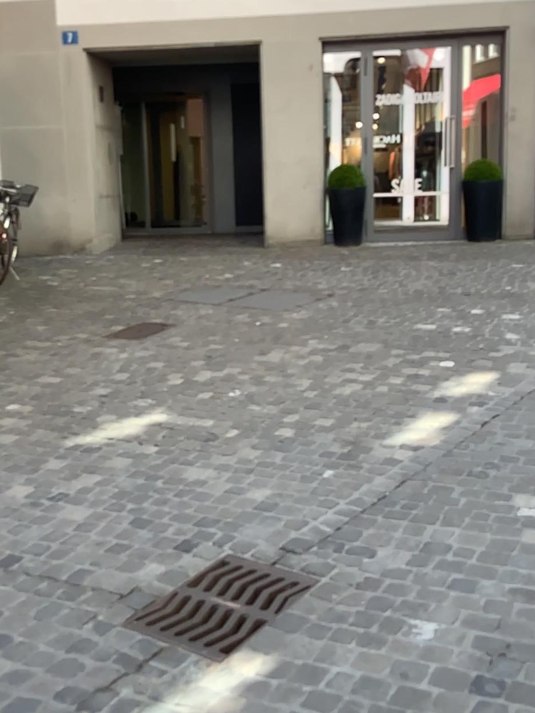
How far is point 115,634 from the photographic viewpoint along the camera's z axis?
2673mm

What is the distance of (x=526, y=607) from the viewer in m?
2.66

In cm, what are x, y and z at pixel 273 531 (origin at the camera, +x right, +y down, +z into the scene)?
(2, 63, 330)

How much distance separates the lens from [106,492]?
3.70m

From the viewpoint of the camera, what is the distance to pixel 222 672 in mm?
2449

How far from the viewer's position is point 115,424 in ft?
14.9

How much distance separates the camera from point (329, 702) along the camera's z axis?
2.28 metres

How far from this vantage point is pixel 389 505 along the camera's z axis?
3.44 metres

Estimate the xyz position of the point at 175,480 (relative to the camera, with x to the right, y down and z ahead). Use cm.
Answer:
(-38, 52, 380)

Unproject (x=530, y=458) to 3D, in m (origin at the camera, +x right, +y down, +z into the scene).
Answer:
(1.10, 0.43, 3.81)

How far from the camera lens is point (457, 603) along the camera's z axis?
272cm

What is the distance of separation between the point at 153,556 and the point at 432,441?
150cm

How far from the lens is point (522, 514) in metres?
3.28
